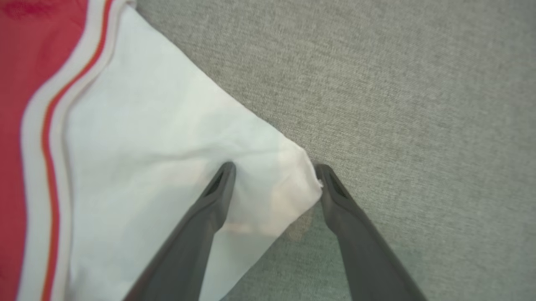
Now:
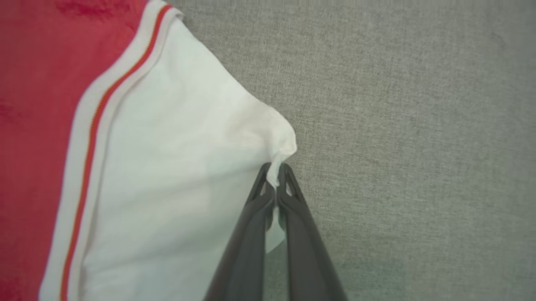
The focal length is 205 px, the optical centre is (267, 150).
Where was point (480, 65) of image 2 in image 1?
out of view
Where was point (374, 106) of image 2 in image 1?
[491, 211]
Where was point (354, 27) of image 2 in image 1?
[491, 121]
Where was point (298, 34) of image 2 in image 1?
[434, 126]
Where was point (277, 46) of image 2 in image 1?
[410, 138]
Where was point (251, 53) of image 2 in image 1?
[381, 144]
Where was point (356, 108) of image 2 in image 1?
[474, 212]
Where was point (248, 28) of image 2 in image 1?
[382, 114]
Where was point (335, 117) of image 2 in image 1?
[452, 220]
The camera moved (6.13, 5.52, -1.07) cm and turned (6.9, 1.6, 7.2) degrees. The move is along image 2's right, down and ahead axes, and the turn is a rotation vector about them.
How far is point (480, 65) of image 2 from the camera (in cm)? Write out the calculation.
In image 1: out of view, so can't triangulate
Depth by eye ≈ 12.6 cm
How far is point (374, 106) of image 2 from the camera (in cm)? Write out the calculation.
In image 1: (491, 211)
Lens distortion: too large to triangulate
Depth by eye ≈ 11.5 cm
